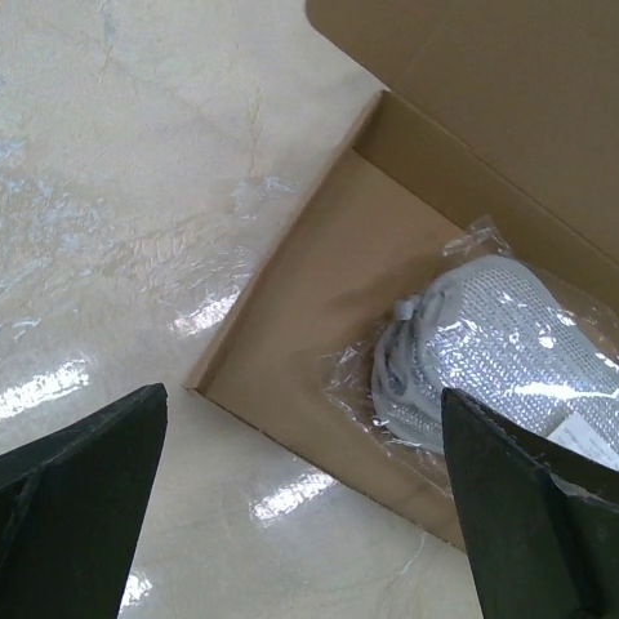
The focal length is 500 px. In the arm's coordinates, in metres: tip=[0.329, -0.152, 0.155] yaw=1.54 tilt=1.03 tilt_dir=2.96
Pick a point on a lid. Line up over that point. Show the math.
Lid: at (597, 103)
Spot straight below the gripper: (248, 398)
Gap right in the image ≈ 0.135 m
Gap up in the image ≈ 0.127 m
Image right, in the arm's axes = (cos(yaw), sin(yaw)) = (cos(1.54), sin(1.54)) = (0.031, 1.000)
Image up, in the arm's axes = (-sin(yaw), cos(yaw)) = (-1.000, 0.031)
Move = gap right × image right + gap up × image up = 0.135 × (0.031, 1.000) + 0.127 × (-1.000, 0.031) = (-0.123, 0.139) m
Target = tip + move = (0.329, -0.152) + (-0.123, 0.139) = (0.206, -0.013) m
Length of the move = √((-0.123)² + 0.139²) = 0.186 m
Lined up already (within 0.02 m)? 0.186 ≥ 0.02, so no
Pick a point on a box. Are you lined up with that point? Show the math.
Box: at (569, 121)
Spot straight below the gripper: (248, 398)
Gap right in the image ≈ 0.131 m
Gap up in the image ≈ 0.126 m
Image right, in the arm's axes = (cos(yaw), sin(yaw)) = (cos(1.54), sin(1.54)) = (0.031, 1.000)
Image up, in the arm's axes = (-sin(yaw), cos(yaw)) = (-1.000, 0.031)
Move = gap right × image right + gap up × image up = 0.131 × (0.031, 1.000) + 0.126 × (-1.000, 0.031) = (-0.122, 0.135) m
Target = tip + move = (0.329, -0.152) + (-0.122, 0.135) = (0.207, -0.017) m
Length of the move = √((-0.122)² + 0.135²) = 0.182 m
Lined up (within 0.02 m)? 0.182 ≥ 0.02, so no
